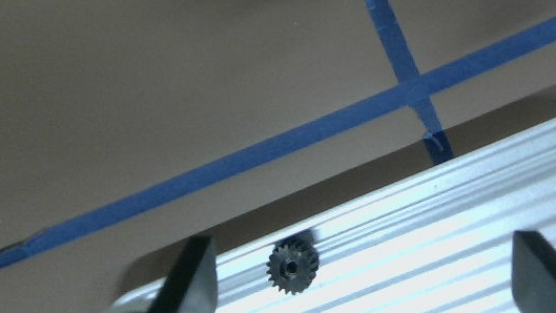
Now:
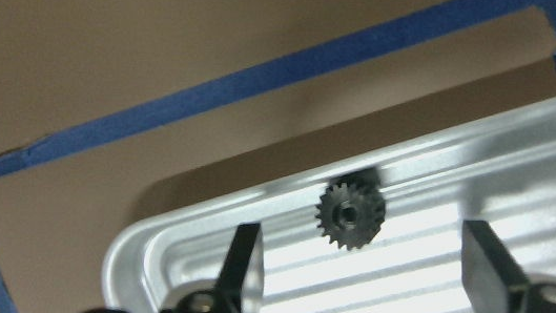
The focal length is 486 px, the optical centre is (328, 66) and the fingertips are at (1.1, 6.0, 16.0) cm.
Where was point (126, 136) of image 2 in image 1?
[112, 223]
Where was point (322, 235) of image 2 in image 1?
[272, 286]
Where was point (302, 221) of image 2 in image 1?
[256, 276]
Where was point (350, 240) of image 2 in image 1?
[293, 287]
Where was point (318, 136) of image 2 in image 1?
[264, 210]
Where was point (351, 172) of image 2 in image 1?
[291, 236]
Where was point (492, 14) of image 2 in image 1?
[379, 113]
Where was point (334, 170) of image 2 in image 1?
[279, 235]
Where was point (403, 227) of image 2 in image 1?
[332, 272]
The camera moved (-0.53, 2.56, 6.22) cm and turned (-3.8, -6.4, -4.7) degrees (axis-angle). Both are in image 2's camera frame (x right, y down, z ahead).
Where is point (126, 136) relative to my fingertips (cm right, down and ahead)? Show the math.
Same point in image 1: (112, 223)
Lens distortion: small
Without the rotation = (112, 223) rotated by (3.8, 6.4, 4.7) degrees = (167, 167)
Disparity in x = 167 - 126 = 41 px
Pixels from centre = 167 - 328 = -161 px
Depth = (focal length × move right - pixels from centre × move ahead) / disparity = (486 × (-0.53) - (-161) × 6.22) / 41 = (-257.58 - (-1001.42)) / 41 = 743.84 / 41 = 18.1 cm
Right of the camera = (x - centre x) × depth / focal length = (126 - 328) × 18.1 / 486 = -7.5 cm
Down from the camera = (y - centre y) × depth / focal length = (136 - 66) × 18.1 / 486 = 2.6 cm
Offset = (right, down, depth) - fingertips = (-7.5, 2.6, 18.1) - (1.1, 6.0, 16.0) = (-8.6, -3.4, 2.1) cm
Between the fingers? no
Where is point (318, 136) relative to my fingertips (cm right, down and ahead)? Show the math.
Same point in image 1: (264, 210)
Lens distortion: small
Without the rotation = (264, 210) rotated by (3.8, 6.4, 4.7) degrees = (309, 171)
Disparity in y = 171 - 136 = 35 px
Pixels from centre = 171 - 66 = 105 px
Depth = (focal length × move down - pixels from centre × move ahead) / disparity = (486 × 2.56 - 105 × 6.22) / 35 = (1244.16 - 653.1) / 35 = 591.06 / 35 = 16.9 cm
Right of the camera = (x - centre x) × depth / focal length = (318 - 328) × 16.9 / 486 = -0.3 cm
Down from the camera = (y - centre y) × depth / focal length = (136 - 66) × 16.9 / 486 = 2.4 cm
Offset = (right, down, depth) - fingertips = (-0.3, 2.4, 16.9) - (1.1, 6.0, 16.0) = (-1.4, -3.6, 0.9) cm
Between the fingers? no
